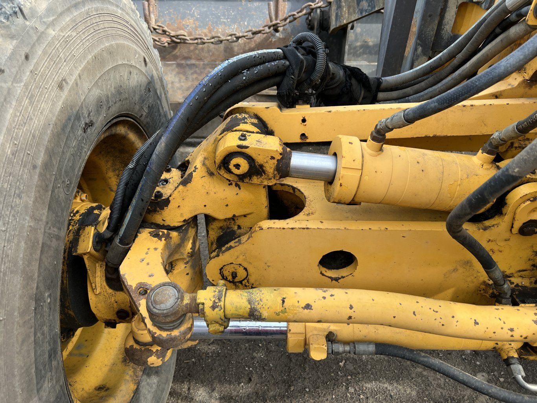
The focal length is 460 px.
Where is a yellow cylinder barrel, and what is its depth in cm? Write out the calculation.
Location: (390, 337)
Endpoints: (289, 329), (521, 345)
Span in pixels = sqrt((521 - 289)^2 + (345 - 329)^2) = 233 px
Real span: about 41.6 cm
Depth = focal length * real span / span in pixels = 460 * 41.6 / 233 = 82.1 cm
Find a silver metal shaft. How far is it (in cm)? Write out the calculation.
Location: (241, 330)
Endpoints: (192, 331), (287, 329)
Span in pixels = sqrt((287 - 192)^2 + (331 - 329)^2) = 95 px
Real span: about 17.2 cm
Depth = focal length * real span / span in pixels = 460 * 17.2 / 95 = 83.3 cm
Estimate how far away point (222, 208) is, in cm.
80.7
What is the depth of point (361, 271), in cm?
83.7
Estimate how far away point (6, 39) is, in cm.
55.5
